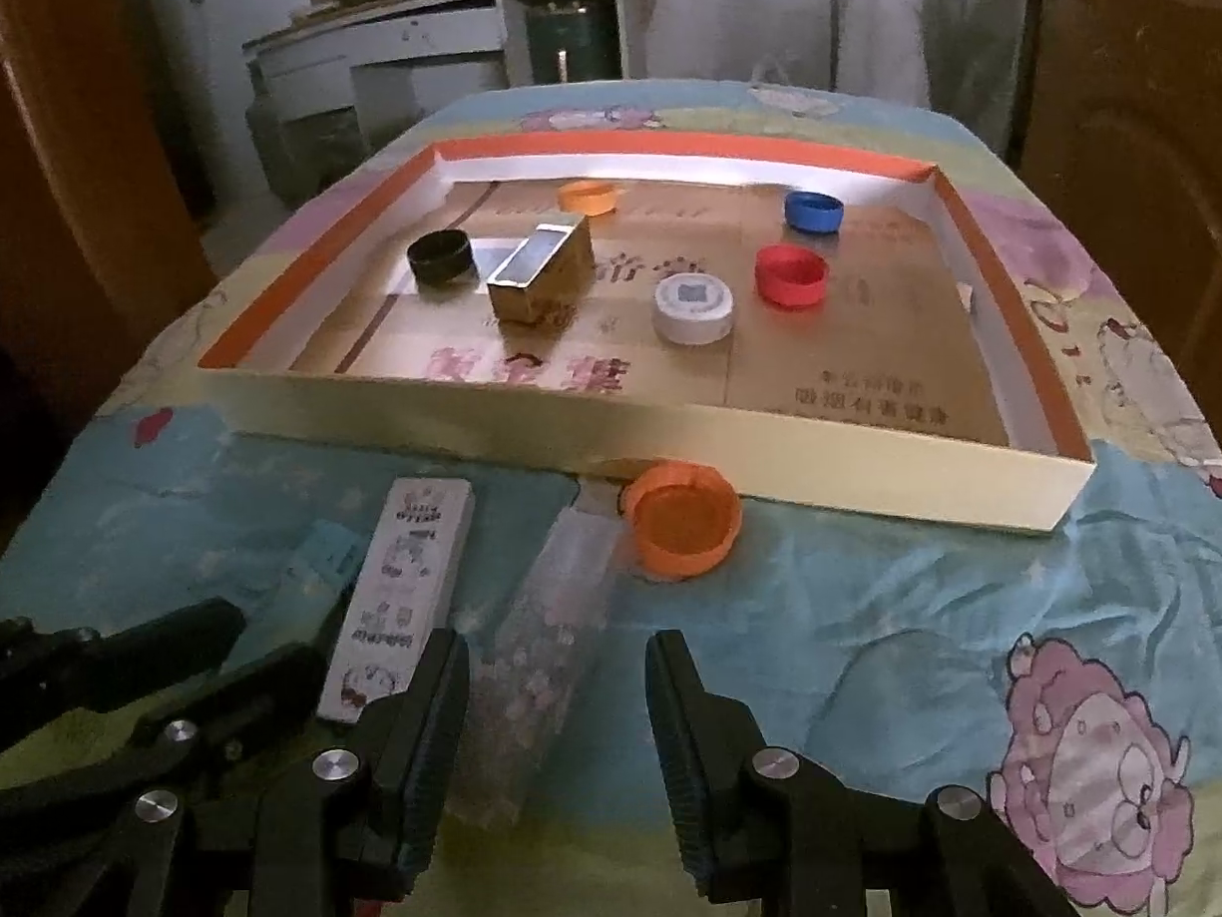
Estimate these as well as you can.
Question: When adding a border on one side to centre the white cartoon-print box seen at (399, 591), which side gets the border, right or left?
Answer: left

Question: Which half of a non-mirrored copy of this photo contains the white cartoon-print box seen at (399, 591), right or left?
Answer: left

